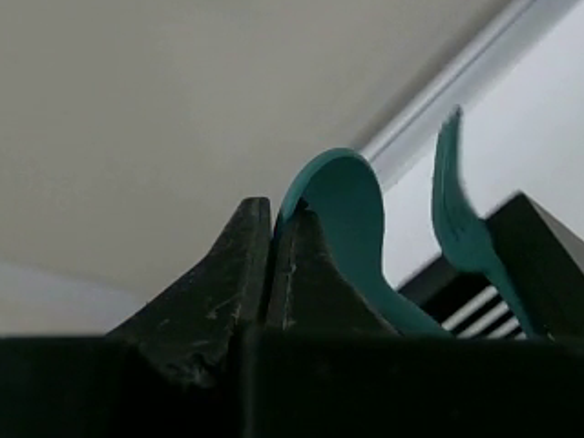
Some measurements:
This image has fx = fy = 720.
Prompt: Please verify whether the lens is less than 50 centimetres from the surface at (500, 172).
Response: yes

